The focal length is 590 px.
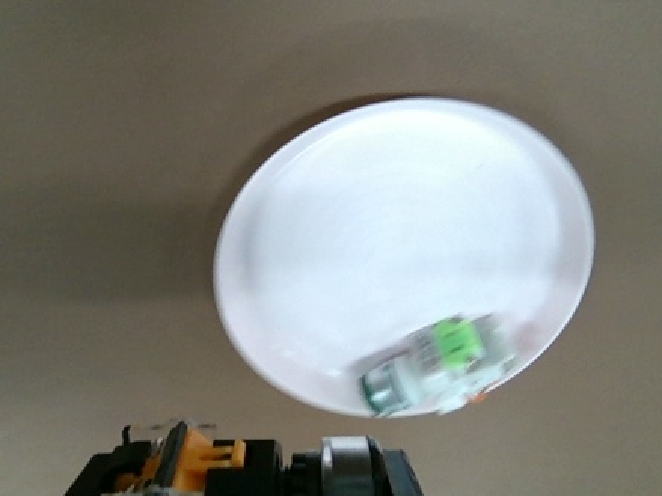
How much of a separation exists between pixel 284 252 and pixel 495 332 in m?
0.122

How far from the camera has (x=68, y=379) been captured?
334 mm

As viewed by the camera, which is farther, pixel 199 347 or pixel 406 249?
pixel 199 347

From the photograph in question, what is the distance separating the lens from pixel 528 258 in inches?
12.12

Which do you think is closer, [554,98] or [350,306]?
[554,98]

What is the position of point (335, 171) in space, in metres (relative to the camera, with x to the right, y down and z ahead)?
(0.002, -0.036, 0.276)

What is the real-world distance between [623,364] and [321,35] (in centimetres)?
26.0

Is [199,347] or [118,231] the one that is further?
[199,347]

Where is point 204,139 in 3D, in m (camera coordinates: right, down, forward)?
(-0.059, -0.050, 0.268)

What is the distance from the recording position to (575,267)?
30.3 centimetres

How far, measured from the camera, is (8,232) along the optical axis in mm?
284

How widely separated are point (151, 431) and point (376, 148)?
171 millimetres

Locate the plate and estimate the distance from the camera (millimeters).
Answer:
[406, 229], 295 millimeters

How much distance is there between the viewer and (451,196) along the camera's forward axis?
0.944ft

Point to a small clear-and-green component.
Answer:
[448, 356]

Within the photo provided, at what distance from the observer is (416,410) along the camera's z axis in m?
0.325

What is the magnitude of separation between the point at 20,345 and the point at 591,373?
0.336 meters

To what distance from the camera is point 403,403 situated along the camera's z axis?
31.6 centimetres

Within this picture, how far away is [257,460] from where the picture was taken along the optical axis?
134 millimetres
